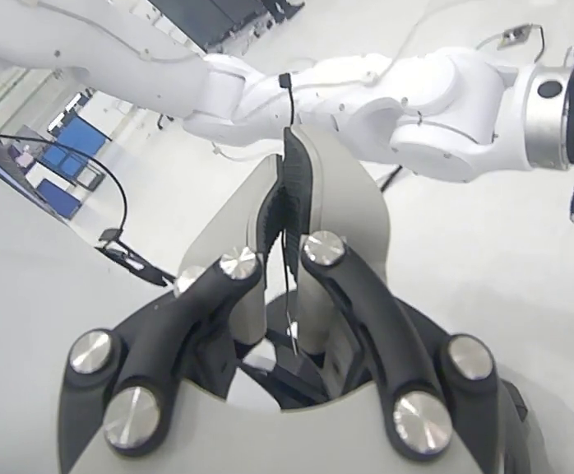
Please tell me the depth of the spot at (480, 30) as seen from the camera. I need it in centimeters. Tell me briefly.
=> 169 cm.
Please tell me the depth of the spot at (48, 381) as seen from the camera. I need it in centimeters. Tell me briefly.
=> 32 cm.
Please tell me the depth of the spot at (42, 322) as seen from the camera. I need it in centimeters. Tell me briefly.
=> 31 cm.
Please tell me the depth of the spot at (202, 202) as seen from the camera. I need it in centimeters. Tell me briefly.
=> 269 cm.
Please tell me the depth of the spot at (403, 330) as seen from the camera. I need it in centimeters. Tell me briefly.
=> 8 cm.
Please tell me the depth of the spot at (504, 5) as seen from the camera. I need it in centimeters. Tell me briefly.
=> 167 cm.
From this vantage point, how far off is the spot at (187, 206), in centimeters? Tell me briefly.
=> Somewhere near 281 cm.
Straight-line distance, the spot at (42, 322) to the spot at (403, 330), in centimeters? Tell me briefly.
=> The distance is about 31 cm.
